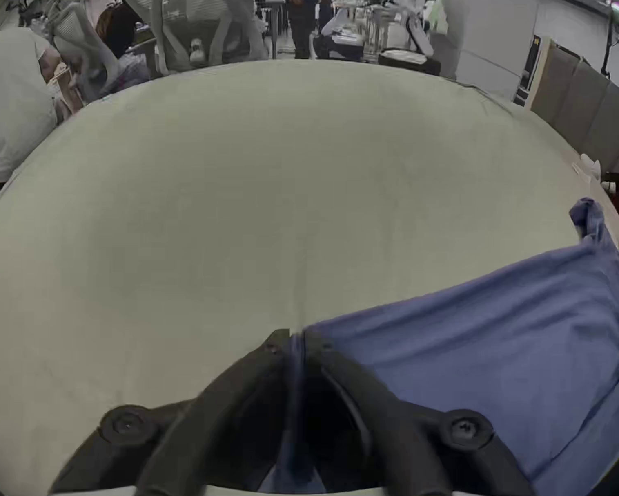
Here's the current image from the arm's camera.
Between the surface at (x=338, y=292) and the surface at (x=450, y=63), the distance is 132.9 inches.
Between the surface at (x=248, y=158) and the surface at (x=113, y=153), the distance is 9.4 inches.
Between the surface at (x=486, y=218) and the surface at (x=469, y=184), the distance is 2.0 inches.
